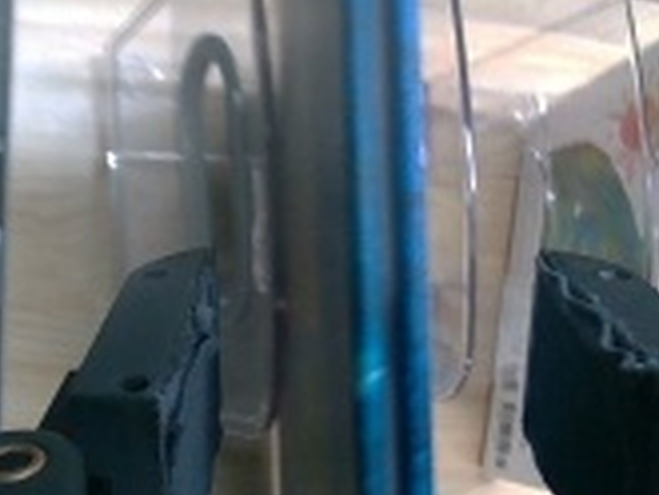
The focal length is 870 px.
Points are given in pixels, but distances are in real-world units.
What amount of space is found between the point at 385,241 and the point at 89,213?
0.955ft

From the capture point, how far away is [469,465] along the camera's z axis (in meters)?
0.424

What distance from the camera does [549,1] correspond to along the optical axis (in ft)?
1.079

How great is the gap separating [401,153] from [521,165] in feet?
1.296

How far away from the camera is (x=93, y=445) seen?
0.248 ft

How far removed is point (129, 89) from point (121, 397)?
0.294 metres

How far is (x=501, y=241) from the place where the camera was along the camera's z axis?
447 millimetres

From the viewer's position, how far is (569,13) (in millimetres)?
340

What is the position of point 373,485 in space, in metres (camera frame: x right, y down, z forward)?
(0.004, 0.020, 0.070)

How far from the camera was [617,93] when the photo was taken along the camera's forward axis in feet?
1.207

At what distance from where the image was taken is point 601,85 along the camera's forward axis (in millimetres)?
384

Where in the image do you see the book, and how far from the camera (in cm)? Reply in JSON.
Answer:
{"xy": [353, 325], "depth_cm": 7.6}

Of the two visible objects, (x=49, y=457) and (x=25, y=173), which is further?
(x=25, y=173)

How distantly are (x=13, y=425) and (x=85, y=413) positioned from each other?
0.888 ft

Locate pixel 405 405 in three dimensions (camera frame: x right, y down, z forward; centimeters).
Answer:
(0.6, 1.3, 7.1)

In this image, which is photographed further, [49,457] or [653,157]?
[653,157]

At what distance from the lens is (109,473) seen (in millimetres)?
76
